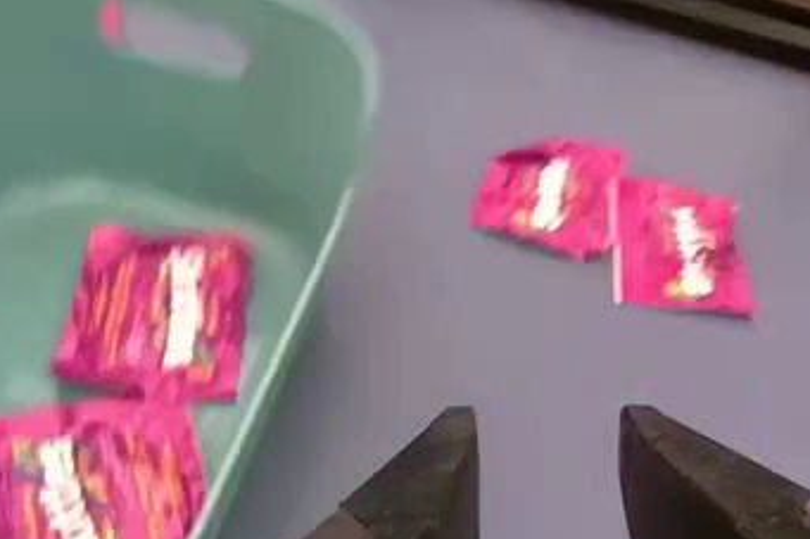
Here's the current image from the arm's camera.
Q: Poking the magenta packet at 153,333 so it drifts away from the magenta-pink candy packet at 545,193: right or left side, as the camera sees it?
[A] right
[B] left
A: A
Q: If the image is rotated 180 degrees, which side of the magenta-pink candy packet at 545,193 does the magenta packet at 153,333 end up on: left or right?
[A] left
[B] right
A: B
